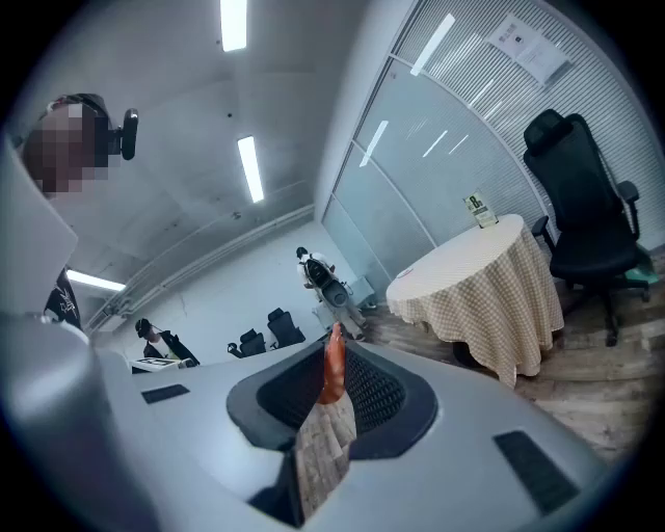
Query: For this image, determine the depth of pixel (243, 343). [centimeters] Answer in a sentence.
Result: The estimated depth of pixel (243, 343) from the camera is 239.2 cm.
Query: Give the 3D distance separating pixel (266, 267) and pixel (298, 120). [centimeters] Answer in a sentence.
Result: The distance from pixel (266, 267) to pixel (298, 120) is 303.8 cm.
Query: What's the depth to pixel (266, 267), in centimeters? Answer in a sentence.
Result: The z-distance from the camera to pixel (266, 267) is 340.3 cm.
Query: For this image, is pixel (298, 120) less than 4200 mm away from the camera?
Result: yep
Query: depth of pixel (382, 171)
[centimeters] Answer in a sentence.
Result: The range from the camera to pixel (382, 171) is 167.6 cm.
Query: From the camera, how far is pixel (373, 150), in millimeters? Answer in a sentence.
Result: The depth of pixel (373, 150) is 1595 mm.
